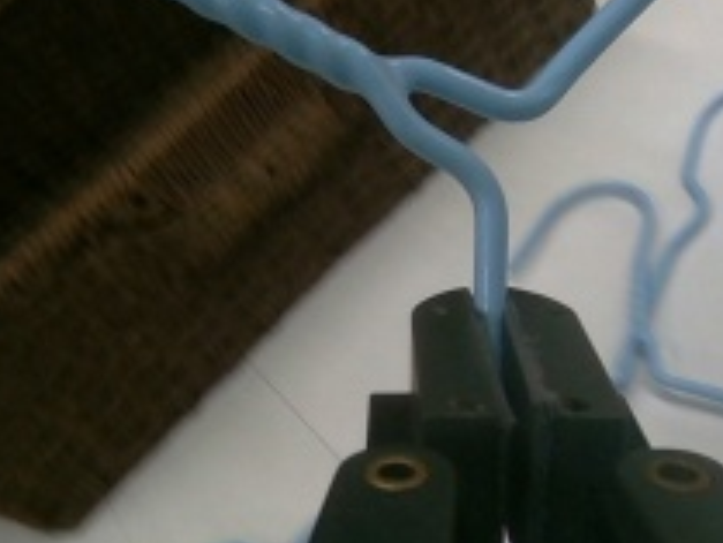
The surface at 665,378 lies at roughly 25.4 cm from the camera.
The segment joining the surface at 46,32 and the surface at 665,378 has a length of 42.3 cm.
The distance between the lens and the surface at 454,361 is 8.7 cm.
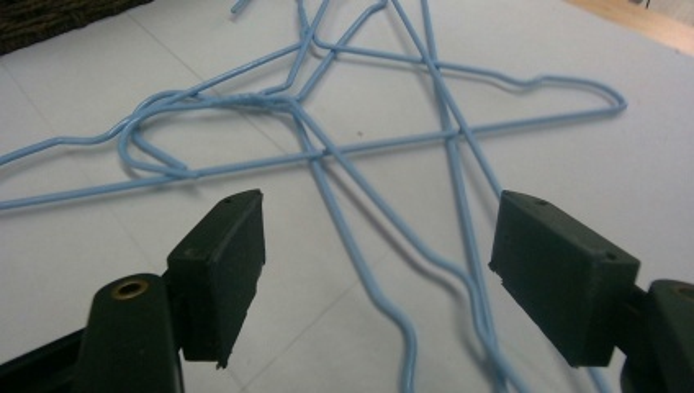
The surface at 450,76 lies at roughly 25.9 cm from the camera.
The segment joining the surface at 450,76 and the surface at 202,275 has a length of 24.1 cm.
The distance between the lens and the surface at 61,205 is 18.7 cm.
